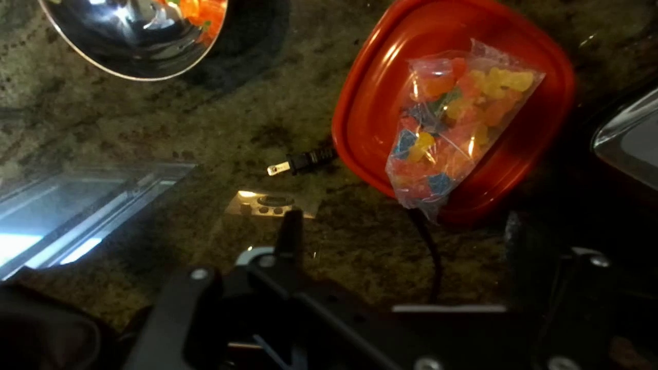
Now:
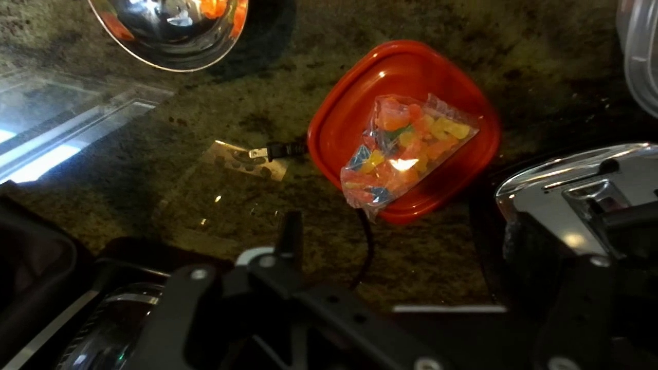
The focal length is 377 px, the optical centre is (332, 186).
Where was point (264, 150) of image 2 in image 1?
[285, 164]
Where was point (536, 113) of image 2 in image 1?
[613, 38]
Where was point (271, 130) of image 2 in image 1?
[289, 140]
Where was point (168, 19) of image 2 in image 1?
[145, 26]
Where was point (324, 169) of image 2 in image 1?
[361, 172]
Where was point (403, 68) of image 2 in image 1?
[431, 21]
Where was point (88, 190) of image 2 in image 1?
[101, 259]
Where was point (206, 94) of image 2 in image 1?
[208, 115]
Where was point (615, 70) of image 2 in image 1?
out of view
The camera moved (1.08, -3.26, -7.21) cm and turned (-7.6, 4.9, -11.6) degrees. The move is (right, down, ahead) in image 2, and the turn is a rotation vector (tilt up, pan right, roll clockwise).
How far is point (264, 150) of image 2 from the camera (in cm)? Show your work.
Match in image 1: (285, 164)
Lens distortion: small
Corrected for the turn = (285, 164) rotated by (7.6, -4.9, 11.6) degrees = (262, 100)
Shift in y = 100 - 150 = -50 px
Pixels from centre = 100 - 186 = -86 px
Depth = (focal length × move down - pixels from centre × move ahead) / shift = (377 × (-3.26) - (-86) × (-7.21)) / (-50) = (-1229.02 - 620.06) / (-50) = -1849.08 / (-50) = 37.0 cm
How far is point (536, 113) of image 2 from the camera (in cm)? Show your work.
Match in image 1: (613, 38)
Lens distortion: small
Corrected for the turn = (613, 38) rotated by (7.6, -4.9, 11.6) degrees = (606, 46)
Shift in x = 606 - 536 = 70 px
Pixels from centre = 606 - 332 = 274 px
Depth = (focal length × move right - pixels from centre × move ahead) / shift = (377 × 1.08 - 274 × (-7.21)) / 70 = (407.16 - (-1975.54)) / 70 = 2382.7 / 70 = 34.0 cm
